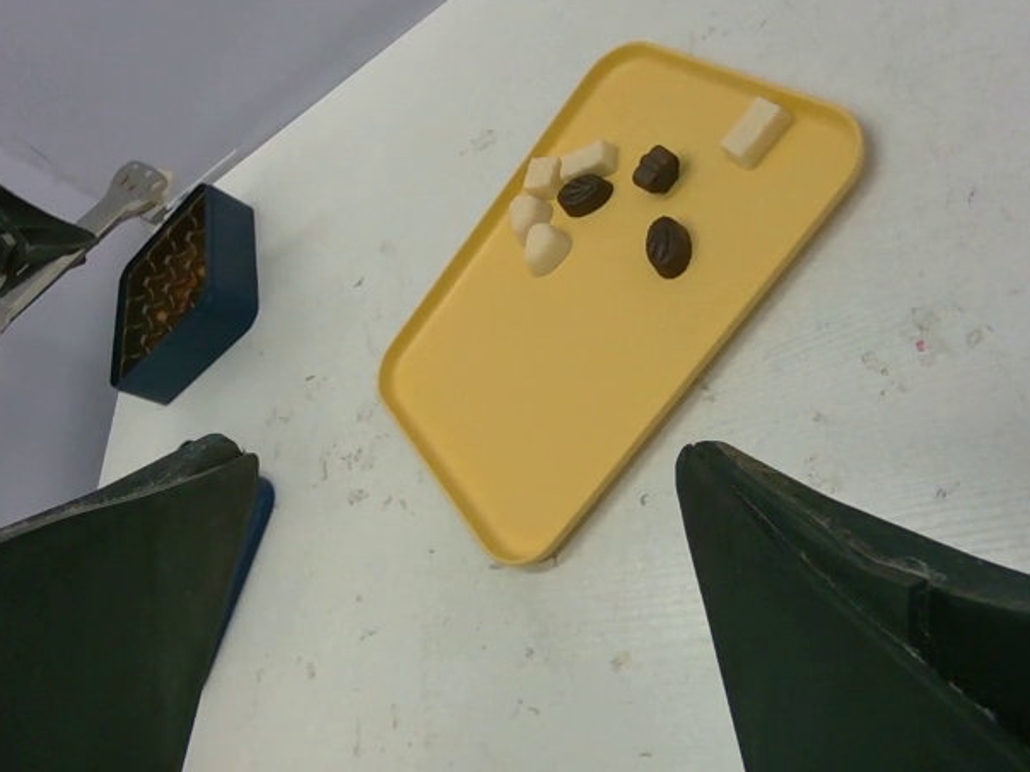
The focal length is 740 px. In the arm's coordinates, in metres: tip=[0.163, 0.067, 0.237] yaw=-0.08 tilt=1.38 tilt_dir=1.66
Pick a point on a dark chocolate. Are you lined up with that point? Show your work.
Dark chocolate: at (670, 243)
Spot straight below the gripper: (833, 588)
Offset right in the image ≈ -0.047 m
Offset up in the image ≈ 0.190 m
Image right, in the arm's axes = (cos(yaw), sin(yaw)) = (cos(-0.08), sin(-0.08)) = (0.997, -0.080)
Image up, in the arm's axes = (-sin(yaw), cos(yaw)) = (0.080, 0.997)
Move = offset right × image right + offset up × image up = -0.047 × (0.997, -0.080) + 0.190 × (0.080, 0.997) = (-0.032, 0.193) m
Target = tip + move = (0.163, 0.067) + (-0.032, 0.193) = (0.131, 0.260) m
Length of the move = √((-0.032)² + 0.193²) = 0.196 m
Lined up (within 0.02 m)? 0.196 ≥ 0.02, so no
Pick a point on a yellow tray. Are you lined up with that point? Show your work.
Yellow tray: at (538, 366)
Spot straight below the gripper: (833, 588)
Offset right in the image ≈ -0.150 m
Offset up in the image ≈ 0.151 m
Image right, in the arm's axes = (cos(yaw), sin(yaw)) = (cos(-0.08), sin(-0.08)) = (0.997, -0.080)
Image up, in the arm's axes = (-sin(yaw), cos(yaw)) = (0.080, 0.997)
Move = offset right × image right + offset up × image up = -0.150 × (0.997, -0.080) + 0.151 × (0.080, 0.997) = (-0.137, 0.163) m
Target = tip + move = (0.163, 0.067) + (-0.137, 0.163) = (0.026, 0.230) m
Length of the move = √((-0.137)² + 0.163²) = 0.213 m
Lined up (within 0.02 m)? 0.213 ≥ 0.02, so no
